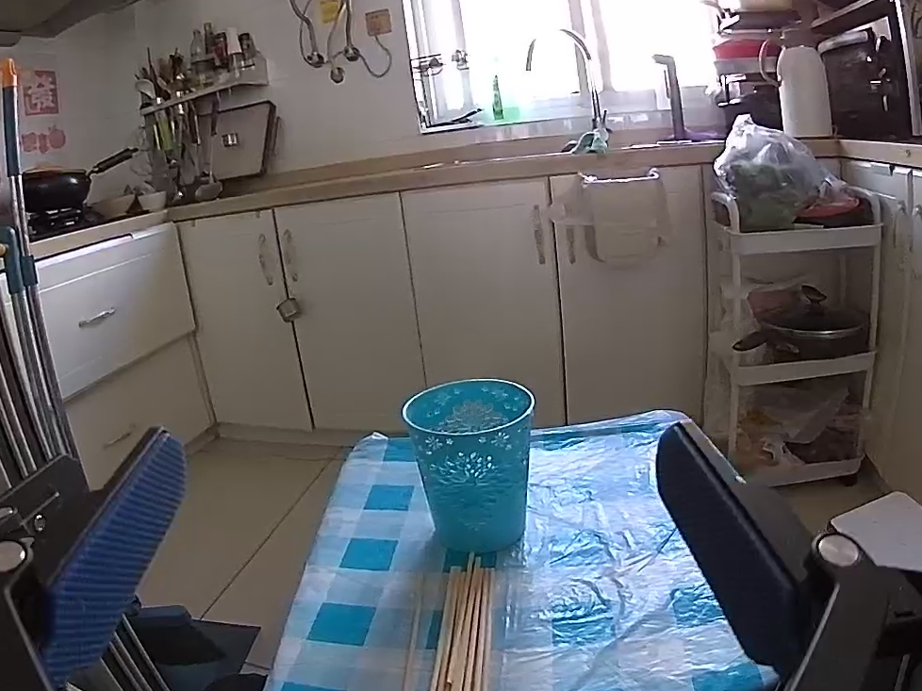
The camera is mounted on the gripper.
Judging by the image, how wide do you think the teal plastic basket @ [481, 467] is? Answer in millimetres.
roughly 110 mm
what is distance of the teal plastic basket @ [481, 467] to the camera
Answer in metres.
roughly 0.536 m
